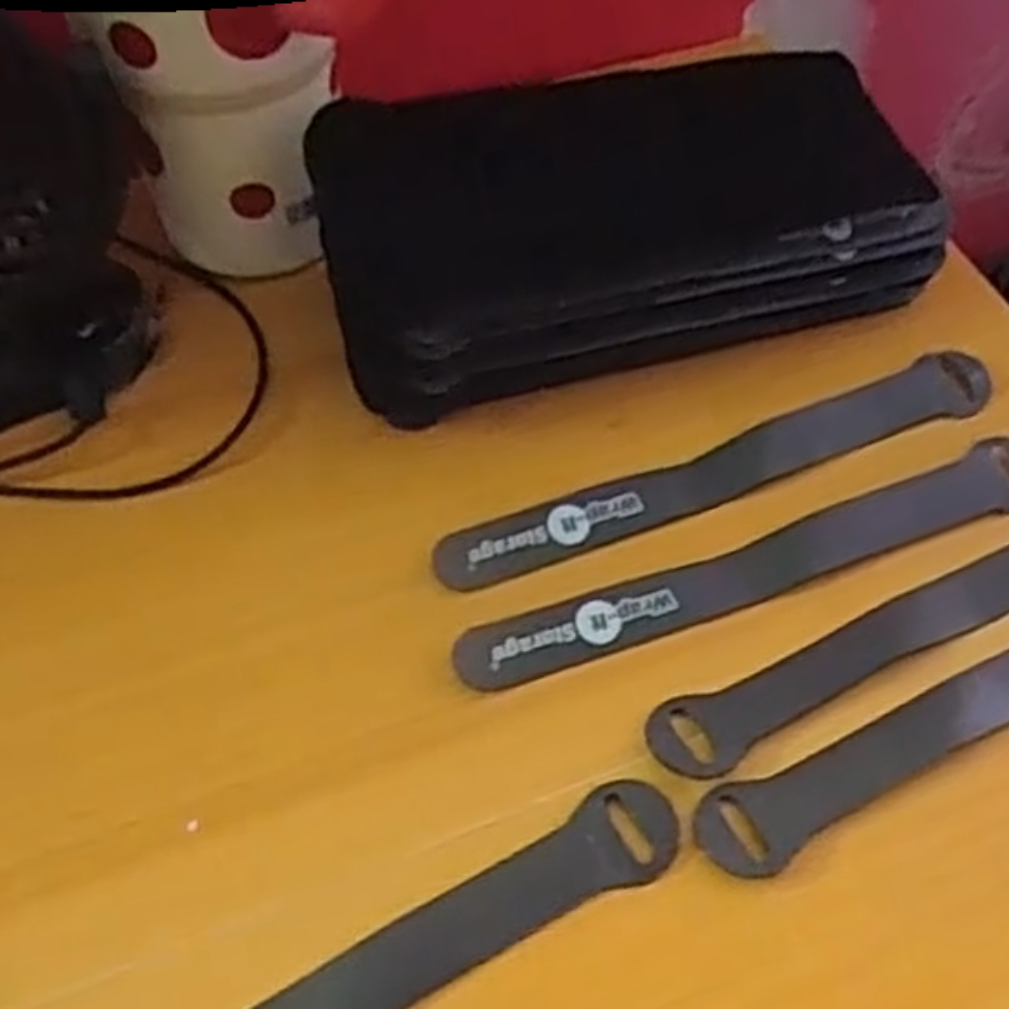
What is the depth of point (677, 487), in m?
0.376
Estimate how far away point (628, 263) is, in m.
0.355
